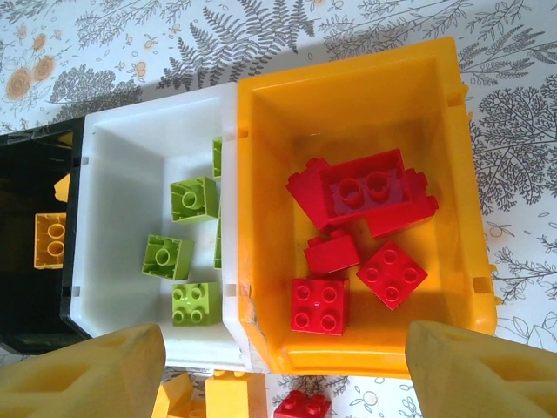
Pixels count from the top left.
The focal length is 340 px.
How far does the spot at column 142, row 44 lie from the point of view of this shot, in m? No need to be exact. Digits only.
0.34
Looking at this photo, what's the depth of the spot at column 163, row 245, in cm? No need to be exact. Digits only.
28
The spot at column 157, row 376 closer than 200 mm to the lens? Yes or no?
yes
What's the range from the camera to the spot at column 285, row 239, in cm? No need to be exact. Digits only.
23
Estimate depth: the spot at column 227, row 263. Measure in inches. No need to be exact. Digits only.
7
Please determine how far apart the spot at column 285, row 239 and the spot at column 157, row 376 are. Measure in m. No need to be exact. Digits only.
0.15
